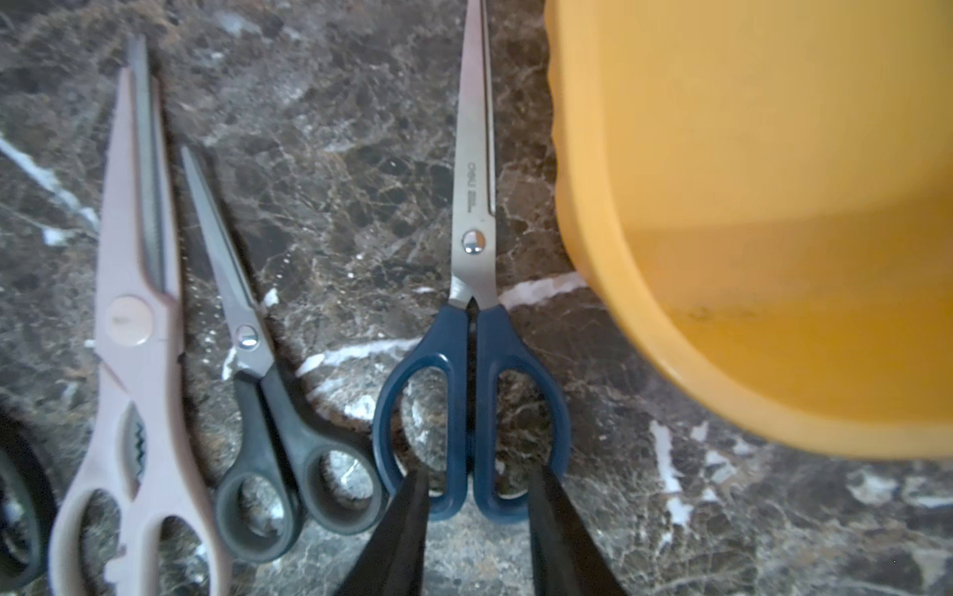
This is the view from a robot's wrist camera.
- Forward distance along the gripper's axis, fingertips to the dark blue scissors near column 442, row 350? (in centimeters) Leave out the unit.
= 3.1
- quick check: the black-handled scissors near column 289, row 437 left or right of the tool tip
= left
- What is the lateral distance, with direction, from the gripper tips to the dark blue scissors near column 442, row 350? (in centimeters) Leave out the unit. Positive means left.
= +1.1
